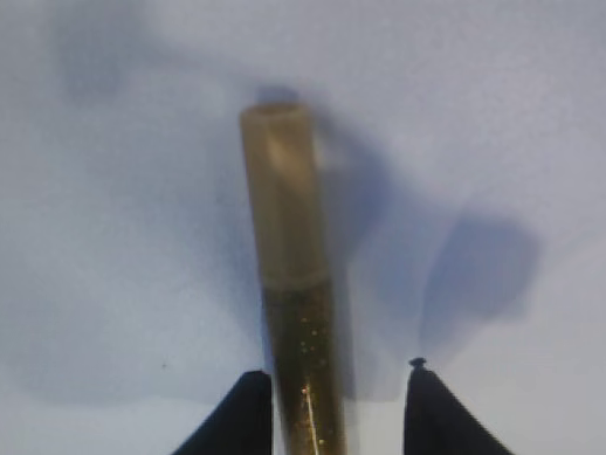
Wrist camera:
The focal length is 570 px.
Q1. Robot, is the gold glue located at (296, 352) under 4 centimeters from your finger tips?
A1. yep

